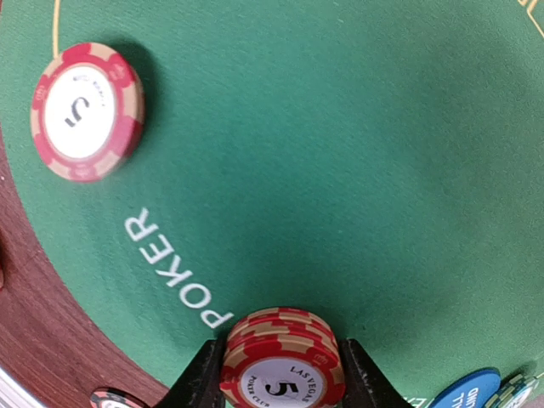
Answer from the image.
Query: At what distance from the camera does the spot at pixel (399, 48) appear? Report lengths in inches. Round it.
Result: 3 inches
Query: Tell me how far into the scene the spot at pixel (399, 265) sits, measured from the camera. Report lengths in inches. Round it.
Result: 3 inches
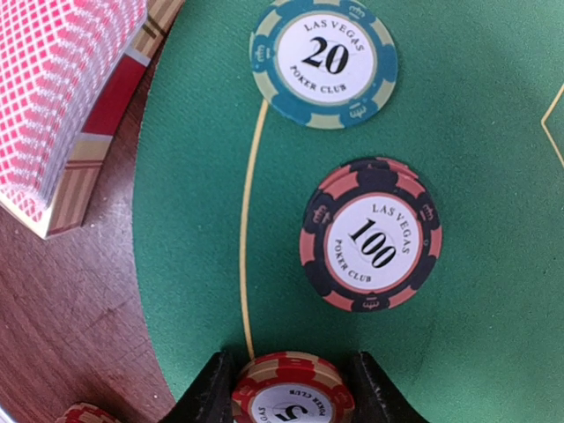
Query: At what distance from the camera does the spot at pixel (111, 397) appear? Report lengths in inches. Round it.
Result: 4 inches
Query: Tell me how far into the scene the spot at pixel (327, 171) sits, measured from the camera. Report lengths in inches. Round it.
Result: 3 inches
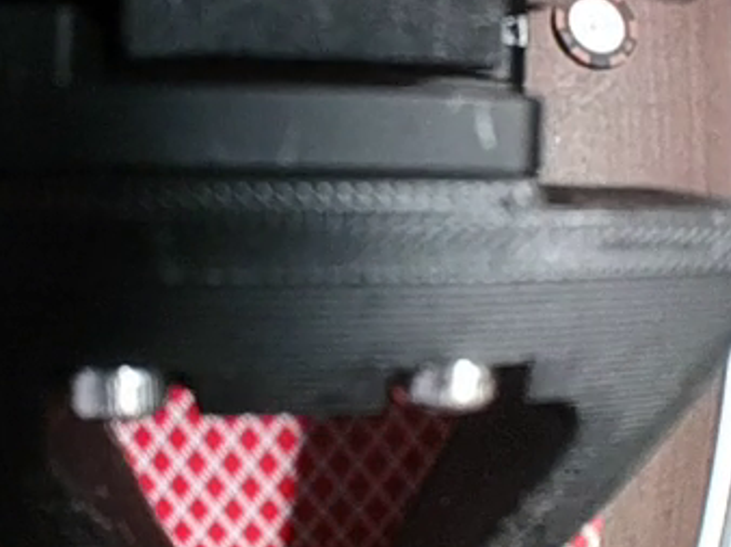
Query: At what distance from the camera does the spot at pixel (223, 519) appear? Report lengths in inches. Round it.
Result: 3 inches
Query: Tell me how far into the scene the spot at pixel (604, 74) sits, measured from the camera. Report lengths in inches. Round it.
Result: 12 inches
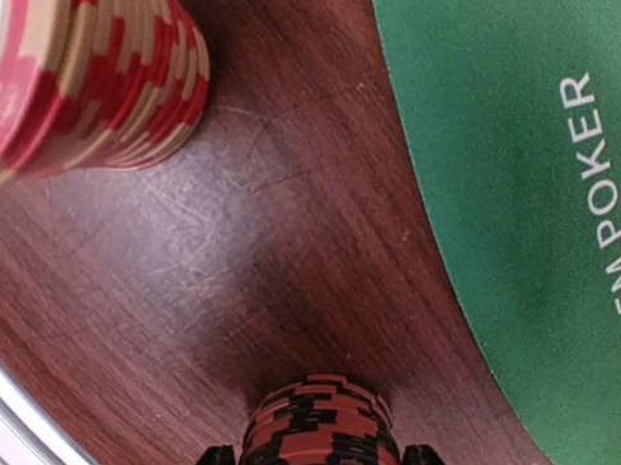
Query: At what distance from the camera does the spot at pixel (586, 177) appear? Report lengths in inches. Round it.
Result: 4 inches
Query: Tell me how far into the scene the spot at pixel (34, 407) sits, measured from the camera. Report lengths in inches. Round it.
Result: 4 inches
